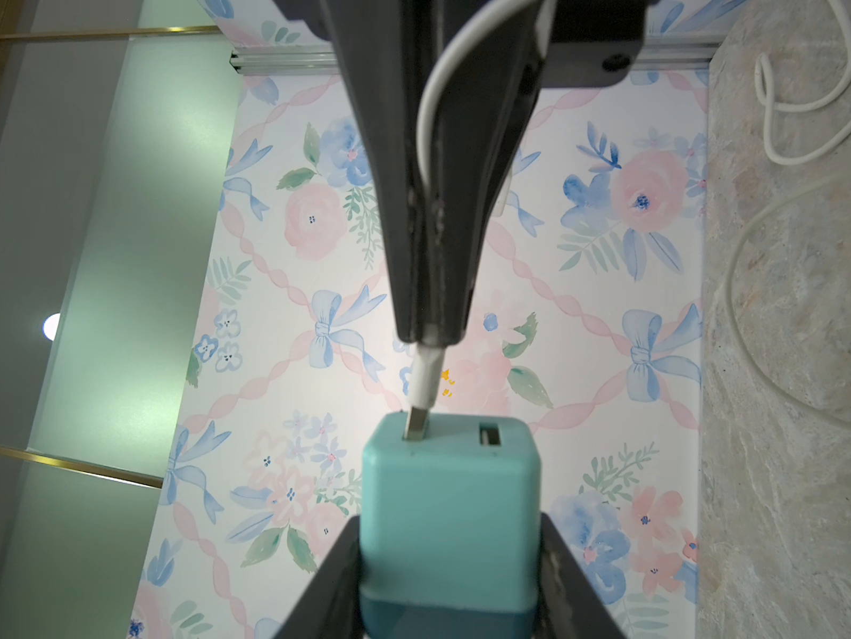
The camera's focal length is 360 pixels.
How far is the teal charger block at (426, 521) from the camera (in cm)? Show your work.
Actual span: about 4.1 cm
Endpoints: (359, 521), (540, 522)
Apparent span = sqrt((540 - 359)^2 + (522 - 521)^2) = 181 px
Depth = focal length * actual span / apparent span = 360 * 4.1 / 181 = 8.2 cm
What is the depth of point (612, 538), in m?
0.559
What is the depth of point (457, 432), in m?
0.090
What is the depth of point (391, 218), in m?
0.064
